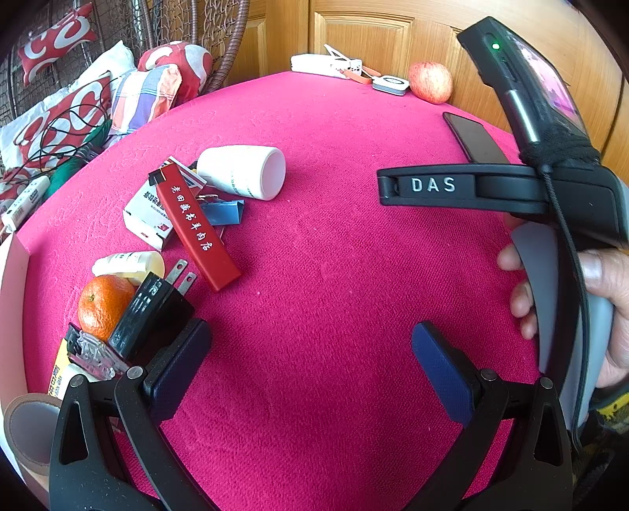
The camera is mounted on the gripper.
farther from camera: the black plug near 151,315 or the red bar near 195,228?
the red bar

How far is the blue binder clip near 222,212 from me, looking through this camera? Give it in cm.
14.6 centimetres

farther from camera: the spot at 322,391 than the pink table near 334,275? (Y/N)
N

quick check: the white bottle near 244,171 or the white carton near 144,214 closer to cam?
the white carton

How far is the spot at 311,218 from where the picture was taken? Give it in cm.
15.9 centimetres

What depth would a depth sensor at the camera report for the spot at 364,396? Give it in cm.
9.5 centimetres

